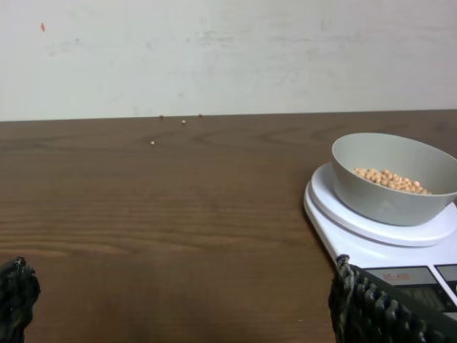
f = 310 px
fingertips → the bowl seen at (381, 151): 0.343 metres.
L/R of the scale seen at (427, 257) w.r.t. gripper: Right.
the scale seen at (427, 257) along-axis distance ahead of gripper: 0.145 metres.
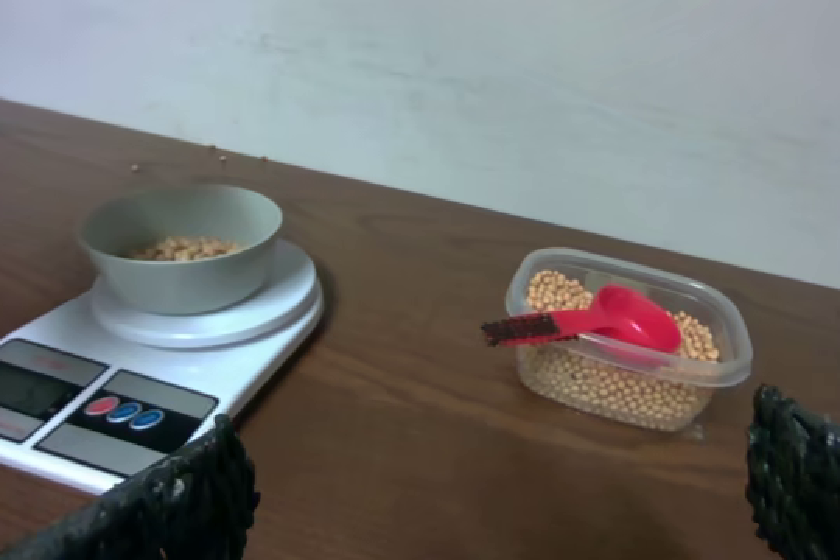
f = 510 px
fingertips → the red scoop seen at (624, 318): 0.246 metres.
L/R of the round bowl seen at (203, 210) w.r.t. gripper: Left.
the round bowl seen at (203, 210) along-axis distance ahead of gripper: 0.291 metres.
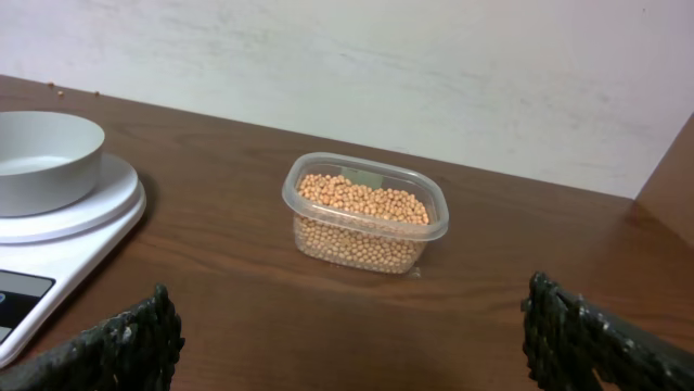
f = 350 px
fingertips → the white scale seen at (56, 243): 0.293 metres.
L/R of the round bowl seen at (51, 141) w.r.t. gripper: Left.
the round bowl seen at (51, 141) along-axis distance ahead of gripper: 0.251 metres.
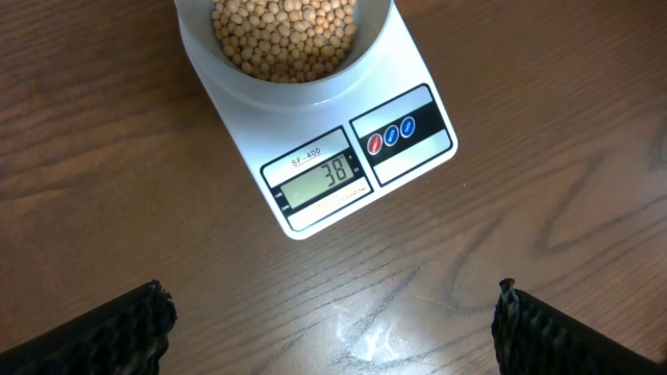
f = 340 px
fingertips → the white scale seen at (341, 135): 0.168 metres.
